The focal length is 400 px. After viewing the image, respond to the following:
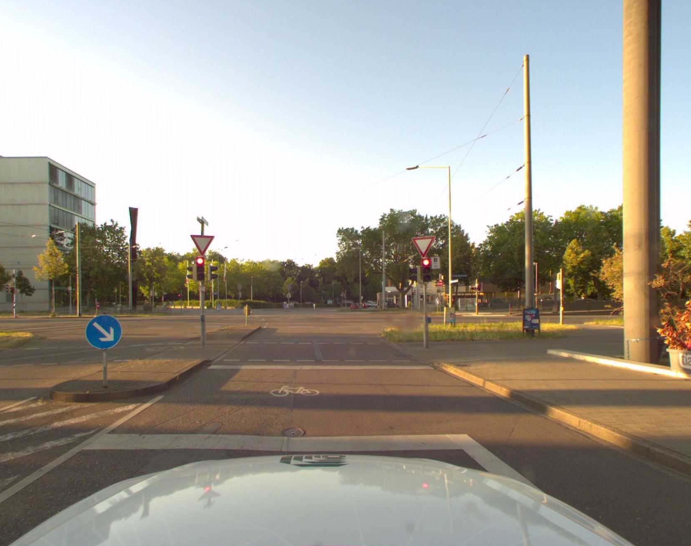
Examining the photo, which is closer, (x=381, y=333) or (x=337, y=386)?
(x=337, y=386)

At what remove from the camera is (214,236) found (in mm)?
14022

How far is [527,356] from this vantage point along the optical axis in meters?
11.1

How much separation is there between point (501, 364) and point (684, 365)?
3184 millimetres

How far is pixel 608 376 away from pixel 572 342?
768 cm

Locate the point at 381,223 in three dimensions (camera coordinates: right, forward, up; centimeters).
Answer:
(564, 6971, 807)

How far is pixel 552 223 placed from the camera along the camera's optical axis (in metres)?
71.8

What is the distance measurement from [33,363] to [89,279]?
179ft

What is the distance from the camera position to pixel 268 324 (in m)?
26.7

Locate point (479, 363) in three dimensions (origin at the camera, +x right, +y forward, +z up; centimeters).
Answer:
(321, 1005, -220)

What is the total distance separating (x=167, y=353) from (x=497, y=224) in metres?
73.3

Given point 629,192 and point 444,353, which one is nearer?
point 629,192

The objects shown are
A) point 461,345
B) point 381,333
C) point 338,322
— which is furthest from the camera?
point 338,322

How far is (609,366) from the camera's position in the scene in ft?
30.3

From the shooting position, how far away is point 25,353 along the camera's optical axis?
13.1 meters

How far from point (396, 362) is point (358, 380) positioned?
3110 millimetres

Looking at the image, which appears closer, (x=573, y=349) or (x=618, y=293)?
(x=618, y=293)

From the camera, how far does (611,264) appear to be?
11.2m

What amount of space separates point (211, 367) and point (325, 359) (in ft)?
10.8

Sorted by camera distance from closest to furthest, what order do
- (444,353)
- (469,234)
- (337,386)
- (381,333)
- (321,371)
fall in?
(337,386), (321,371), (444,353), (381,333), (469,234)

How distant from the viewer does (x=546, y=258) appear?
6994 cm

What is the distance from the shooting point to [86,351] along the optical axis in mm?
13234

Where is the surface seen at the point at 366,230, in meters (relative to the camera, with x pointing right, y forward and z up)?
(3.05, 68.39, 6.77)
